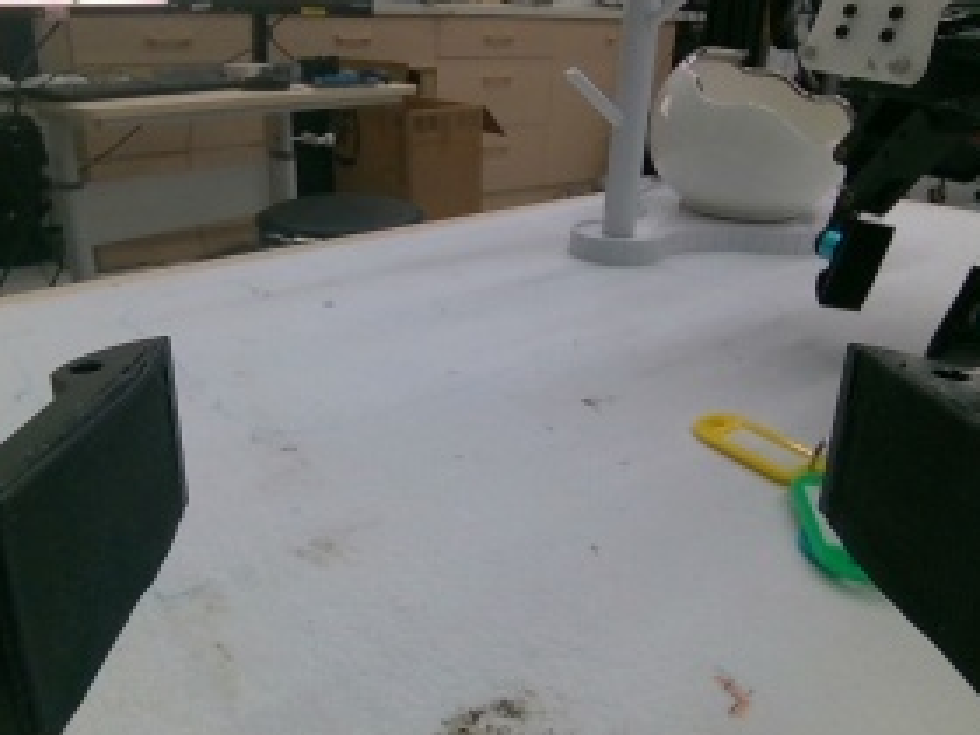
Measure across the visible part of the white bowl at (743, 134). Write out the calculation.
True size ~ 10.3 cm
Opposite edges: (714, 216), (777, 75)
Apparent size = sqrt((777 - 714)**2 + (216 - 75)**2) = 154 px
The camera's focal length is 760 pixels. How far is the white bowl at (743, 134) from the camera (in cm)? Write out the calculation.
Distance from the camera = focal length * true size / apparent size = 760 * 10.3 / 154 = 50.8 cm
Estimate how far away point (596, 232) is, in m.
0.493
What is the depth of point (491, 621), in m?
0.187
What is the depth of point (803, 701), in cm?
16.6
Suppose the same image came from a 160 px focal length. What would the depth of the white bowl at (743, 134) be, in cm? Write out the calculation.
Distance from the camera = focal length * true size / apparent size = 160 * 10.3 / 154 = 10.7 cm
